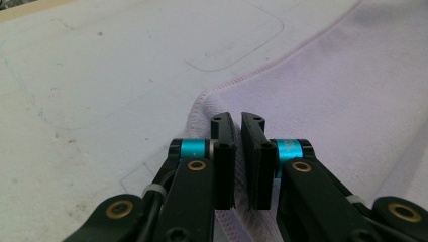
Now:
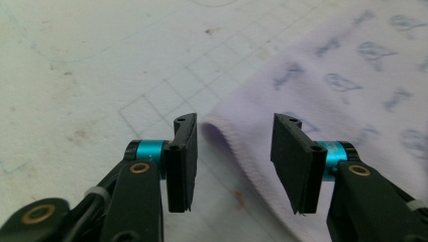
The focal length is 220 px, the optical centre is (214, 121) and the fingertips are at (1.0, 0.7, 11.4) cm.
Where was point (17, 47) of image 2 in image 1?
[25, 115]
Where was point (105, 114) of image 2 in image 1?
[106, 185]
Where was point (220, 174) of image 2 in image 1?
out of view
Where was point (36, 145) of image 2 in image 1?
[35, 221]
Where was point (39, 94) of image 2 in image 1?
[43, 164]
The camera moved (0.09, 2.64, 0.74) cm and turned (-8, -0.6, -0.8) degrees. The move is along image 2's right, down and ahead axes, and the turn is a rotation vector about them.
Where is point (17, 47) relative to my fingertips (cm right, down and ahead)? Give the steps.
Same point in image 1: (25, 115)
Lens distortion: small
Corrected for the turn = (25, 115) rotated by (8, 0.6, 0.8) degrees = (27, 81)
Disparity in y = 81 - 47 = 34 px
Pixels from centre = 81 - 121 = -40 px
Depth = (focal length * move down - pixels from centre * move ahead) / disparity = (220 * 2.64 - (-40) * 0.74) / 34 = (580.8 - (-29.6)) / 34 = 610.4 / 34 = 18.0 cm
Right of the camera: about -16.3 cm
Down from the camera: about -6.1 cm
Offset = (right, down, depth) - fingertips = (-16.3, -6.1, 18.0) - (1.0, 0.7, 11.4) = (-17.3, -6.8, 6.6) cm
If I closed now, would that point be between the fingertips? no
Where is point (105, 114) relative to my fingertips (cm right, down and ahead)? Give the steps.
Same point in image 1: (106, 185)
Lens distortion: small
Corrected for the turn = (106, 185) rotated by (8, 0.6, 0.8) degrees = (111, 151)
Disparity in y = 151 - 114 = 37 px
Pixels from centre = 151 - 121 = 30 px
Depth = (focal length * move down - pixels from centre * move ahead) / disparity = (220 * 2.64 - 30 * 0.74) / 37 = (580.8 - 22.2) / 37 = 558.6 / 37 = 15.1 cm
Right of the camera = (x - centre x) * depth / focal length = (105 - 214) * 15.1 / 220 = -7.5 cm
Down from the camera = (y - centre y) * depth / focal length = (114 - 121) * 15.1 / 220 = -0.5 cm
Offset = (right, down, depth) - fingertips = (-7.5, -0.5, 15.1) - (1.0, 0.7, 11.4) = (-8.5, -1.2, 3.7) cm
If I closed now, would that point be between the fingertips? no
